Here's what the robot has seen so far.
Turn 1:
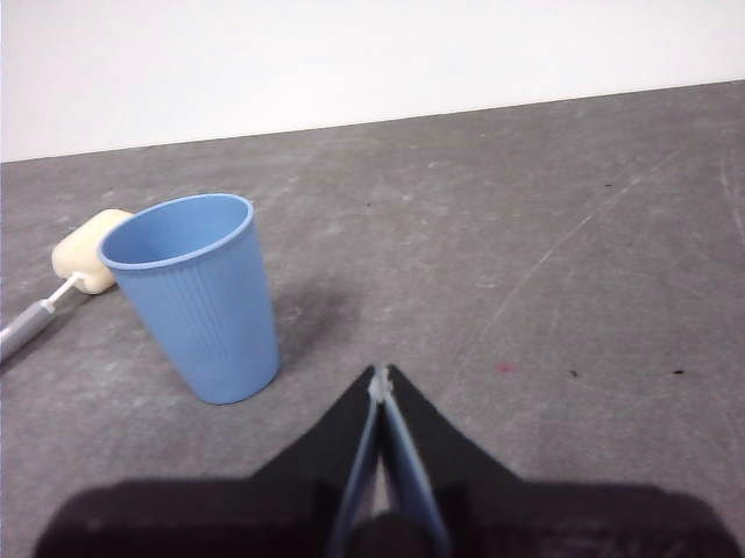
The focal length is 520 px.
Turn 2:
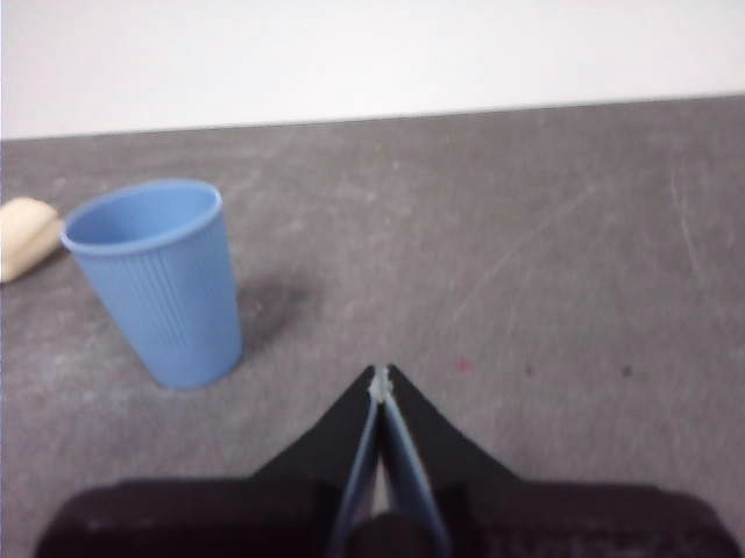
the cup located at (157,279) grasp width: 0.069 meters
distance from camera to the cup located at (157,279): 0.255 meters
